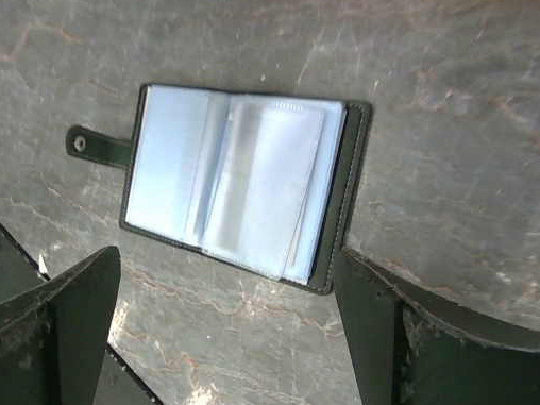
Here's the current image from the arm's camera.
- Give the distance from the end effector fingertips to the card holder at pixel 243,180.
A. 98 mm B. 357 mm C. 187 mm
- A
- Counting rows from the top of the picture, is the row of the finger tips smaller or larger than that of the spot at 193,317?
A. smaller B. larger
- A
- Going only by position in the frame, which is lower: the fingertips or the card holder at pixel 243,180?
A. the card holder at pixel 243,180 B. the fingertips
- B
